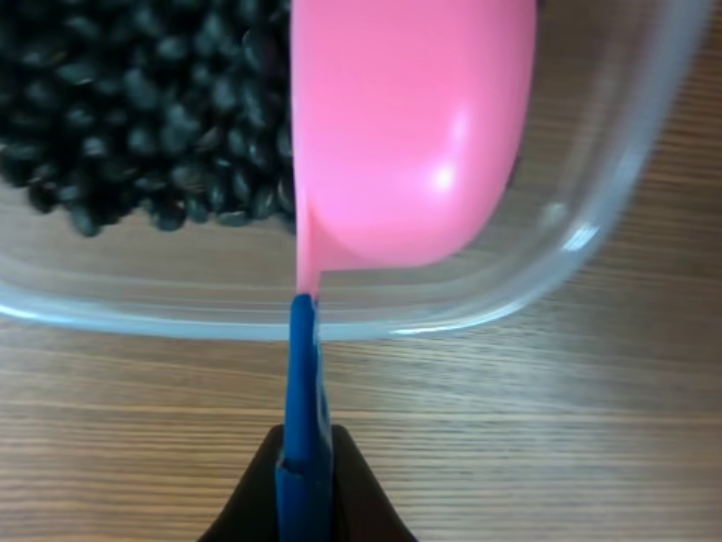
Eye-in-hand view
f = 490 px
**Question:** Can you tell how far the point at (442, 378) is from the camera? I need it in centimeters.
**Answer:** That's 23.2 cm.

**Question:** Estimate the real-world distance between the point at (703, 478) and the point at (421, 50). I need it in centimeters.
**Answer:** It's about 32.2 cm.

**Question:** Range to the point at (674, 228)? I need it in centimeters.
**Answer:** That's 20.7 cm.

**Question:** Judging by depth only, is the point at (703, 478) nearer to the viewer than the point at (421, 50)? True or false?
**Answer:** False.

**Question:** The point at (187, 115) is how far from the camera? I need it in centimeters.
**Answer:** Looks like 11.8 cm.

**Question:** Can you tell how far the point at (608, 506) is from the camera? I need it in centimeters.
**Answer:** It's roughly 30.2 cm from the lens.

